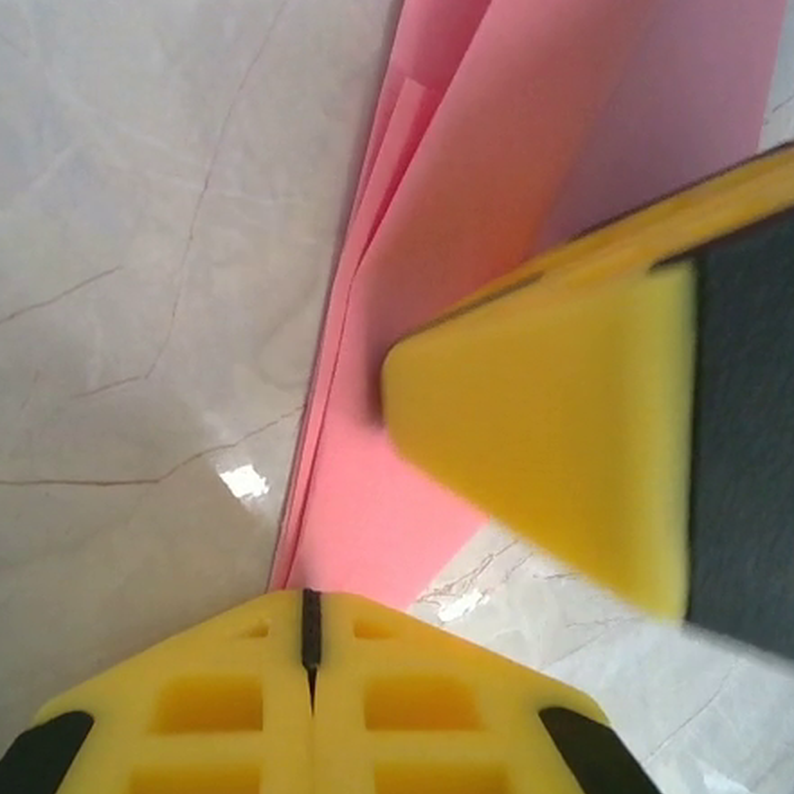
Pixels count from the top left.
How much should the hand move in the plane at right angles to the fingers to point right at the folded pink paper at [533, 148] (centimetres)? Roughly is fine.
right: 3 centimeters, then up: 6 centimeters
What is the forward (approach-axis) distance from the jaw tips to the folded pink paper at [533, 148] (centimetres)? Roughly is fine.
4 centimeters
